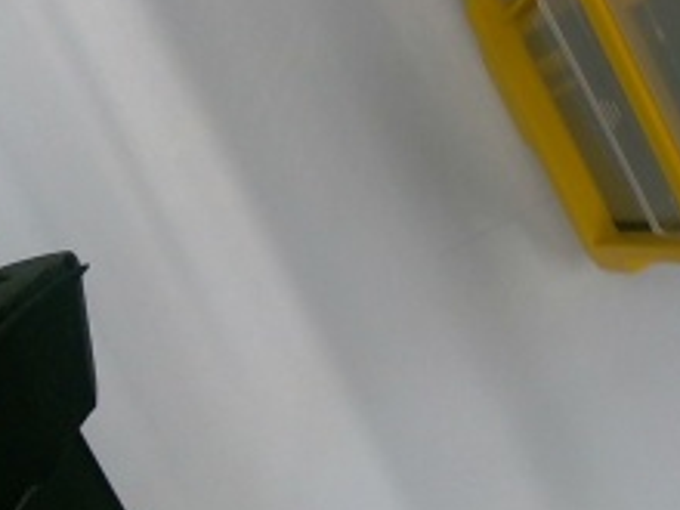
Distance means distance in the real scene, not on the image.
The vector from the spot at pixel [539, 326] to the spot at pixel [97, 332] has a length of 23.6 centimetres.
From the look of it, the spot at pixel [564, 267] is 36.4 centimetres from the camera.
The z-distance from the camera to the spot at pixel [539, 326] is 36.5 centimetres.
